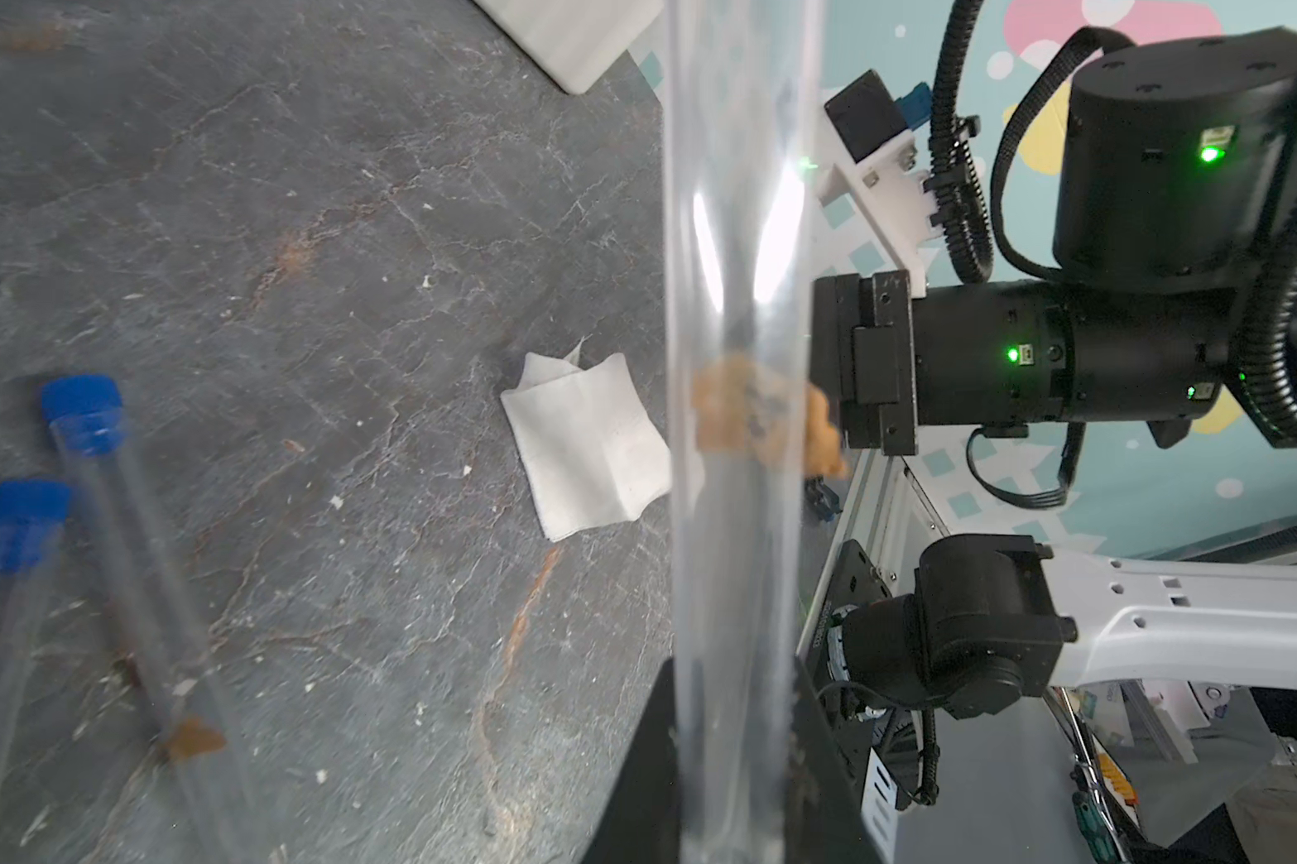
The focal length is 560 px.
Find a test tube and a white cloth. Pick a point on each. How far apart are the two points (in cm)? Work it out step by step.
Test tube: at (163, 631), depth ≈ 16.1 cm
White cloth: at (593, 452), depth ≈ 26.6 cm
Offset in the image plane ≈ 10.7 cm
Depth offset = 26.6 − 16.1 = 10.5 cm
Straight-line distance = √(offset in the image plane² + depth offset²) = √(10.7² + 10.5²) = 15.0 cm
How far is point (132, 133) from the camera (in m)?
0.21
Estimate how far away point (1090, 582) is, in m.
0.33
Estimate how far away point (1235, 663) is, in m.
0.32
